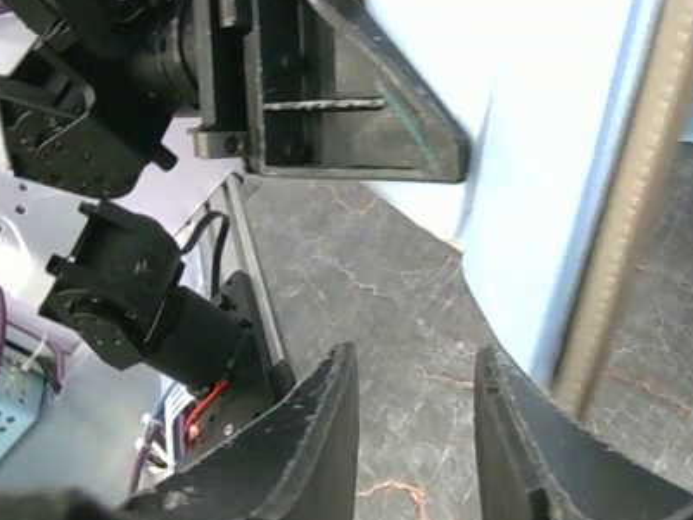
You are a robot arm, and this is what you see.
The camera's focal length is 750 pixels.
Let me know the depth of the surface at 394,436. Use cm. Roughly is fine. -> 40
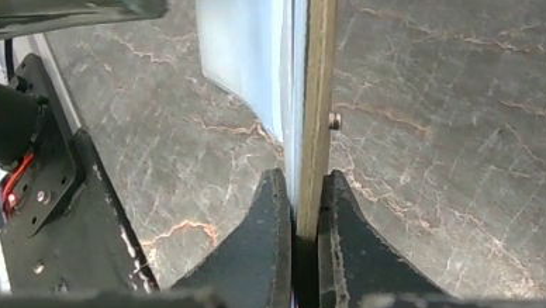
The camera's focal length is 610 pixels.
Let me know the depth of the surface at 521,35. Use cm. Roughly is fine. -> 26
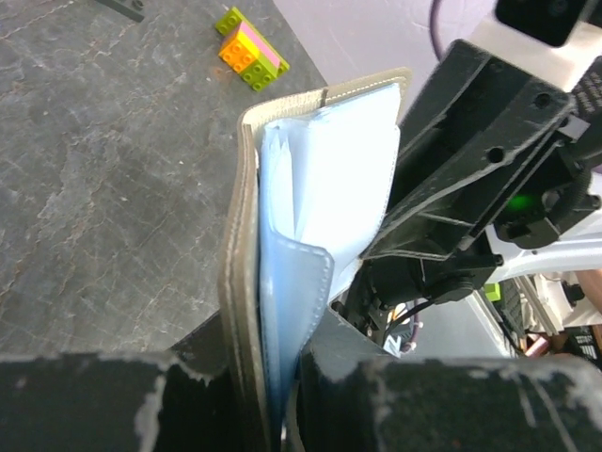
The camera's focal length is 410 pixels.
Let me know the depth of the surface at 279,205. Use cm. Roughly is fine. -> 9
